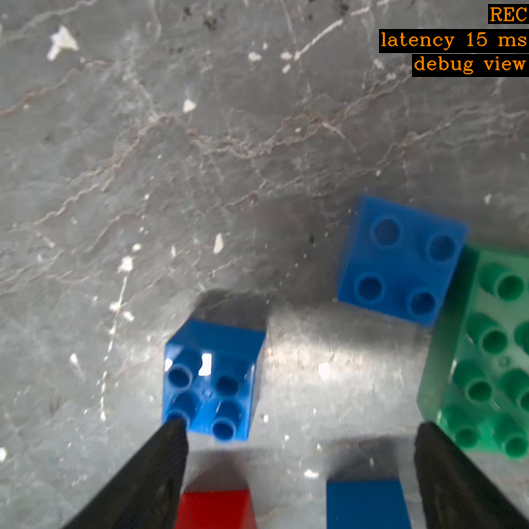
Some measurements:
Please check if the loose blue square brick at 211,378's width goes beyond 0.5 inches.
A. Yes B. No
A
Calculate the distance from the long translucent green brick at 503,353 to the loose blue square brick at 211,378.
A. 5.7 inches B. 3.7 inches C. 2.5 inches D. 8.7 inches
B
